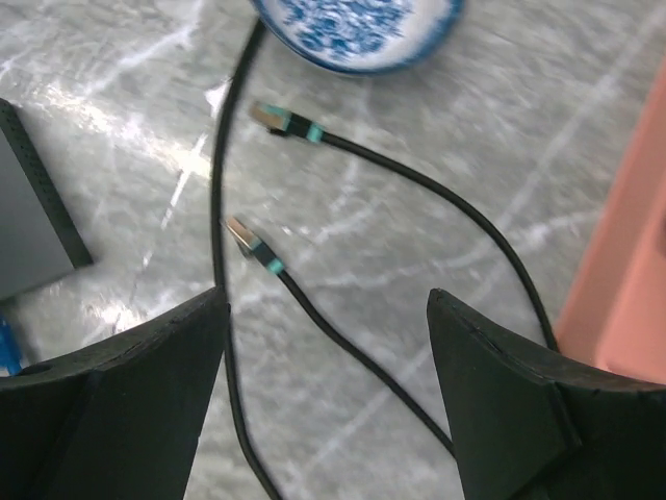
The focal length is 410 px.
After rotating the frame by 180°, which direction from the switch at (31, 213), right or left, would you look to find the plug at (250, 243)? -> left
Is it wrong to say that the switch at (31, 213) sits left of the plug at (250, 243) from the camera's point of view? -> no
